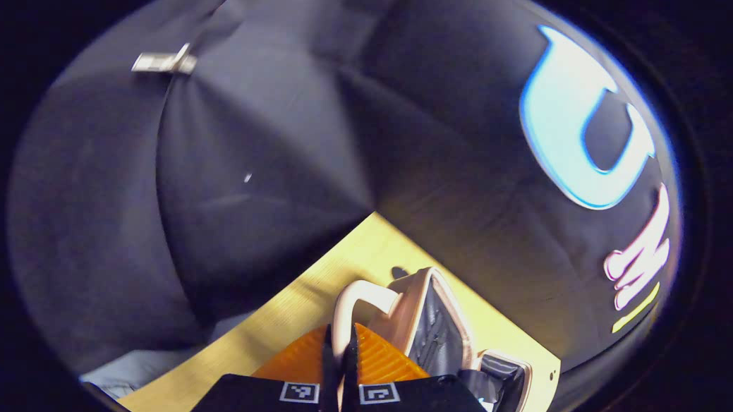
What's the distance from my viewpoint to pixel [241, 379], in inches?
About 1.9 inches
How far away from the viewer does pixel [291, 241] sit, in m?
About 0.521 meters
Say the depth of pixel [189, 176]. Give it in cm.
About 28.2 centimeters
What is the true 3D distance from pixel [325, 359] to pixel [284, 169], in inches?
About 15.2 inches
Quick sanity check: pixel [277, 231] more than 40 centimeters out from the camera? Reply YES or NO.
YES
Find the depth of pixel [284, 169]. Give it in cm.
About 40.5 centimeters
